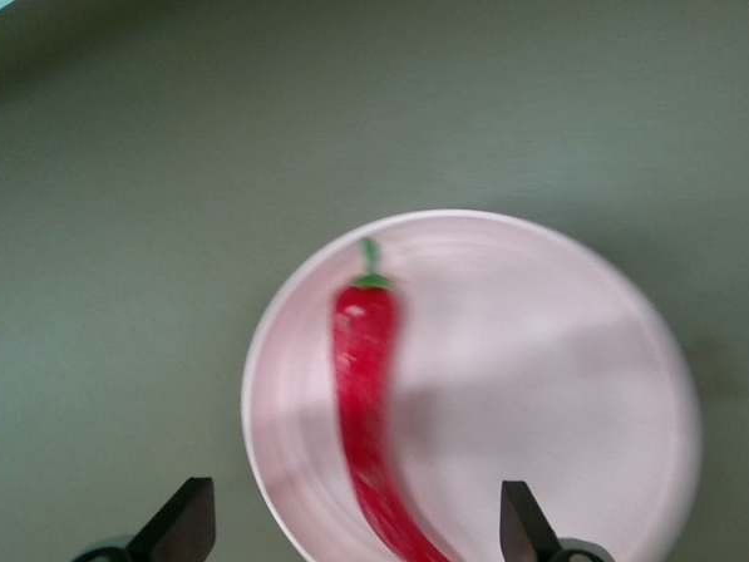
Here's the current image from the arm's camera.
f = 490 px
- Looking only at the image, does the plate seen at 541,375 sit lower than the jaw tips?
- No.
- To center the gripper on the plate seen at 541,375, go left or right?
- Right, as far as I can tell.
